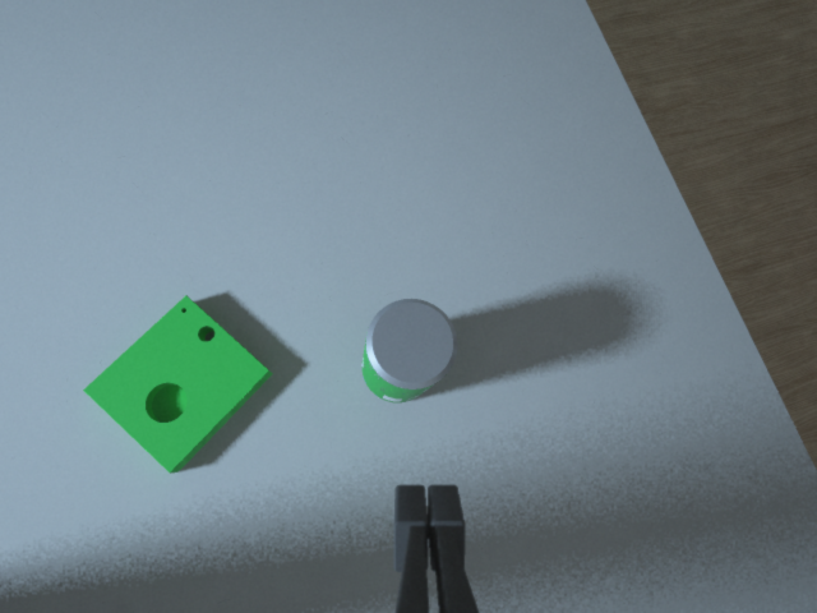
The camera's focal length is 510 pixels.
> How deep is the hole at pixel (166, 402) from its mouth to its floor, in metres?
approx. 0.015 metres
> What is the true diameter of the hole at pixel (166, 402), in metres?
approx. 0.033 metres
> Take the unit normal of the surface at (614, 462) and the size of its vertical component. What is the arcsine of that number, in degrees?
approx. 90°
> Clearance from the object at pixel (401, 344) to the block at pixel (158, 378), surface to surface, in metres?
approx. 0.080 metres
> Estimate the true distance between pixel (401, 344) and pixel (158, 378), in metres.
approx. 0.220 metres
